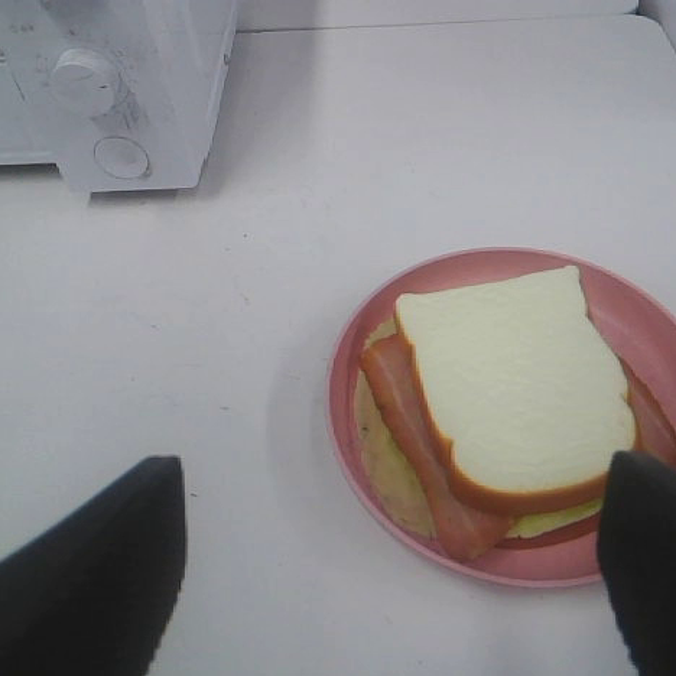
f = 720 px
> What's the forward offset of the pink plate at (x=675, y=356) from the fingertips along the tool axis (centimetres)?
Around 26.6 cm
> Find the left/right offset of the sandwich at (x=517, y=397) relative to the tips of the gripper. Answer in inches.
Right: 2.6 in
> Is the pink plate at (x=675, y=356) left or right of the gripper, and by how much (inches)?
Right: 6.4 in
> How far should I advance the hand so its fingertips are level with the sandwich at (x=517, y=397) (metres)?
Around 0.217 m
